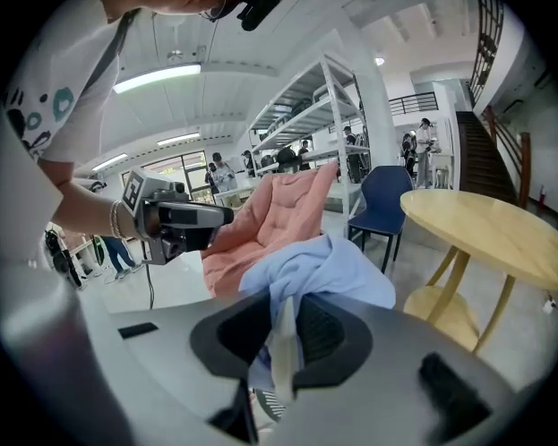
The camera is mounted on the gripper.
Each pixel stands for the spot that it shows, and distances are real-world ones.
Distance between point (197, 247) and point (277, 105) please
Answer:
212.3 cm
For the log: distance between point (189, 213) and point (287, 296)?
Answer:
15.9 cm
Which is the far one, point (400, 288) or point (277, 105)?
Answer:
Point (277, 105)
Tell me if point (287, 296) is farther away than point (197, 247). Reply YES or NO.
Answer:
NO
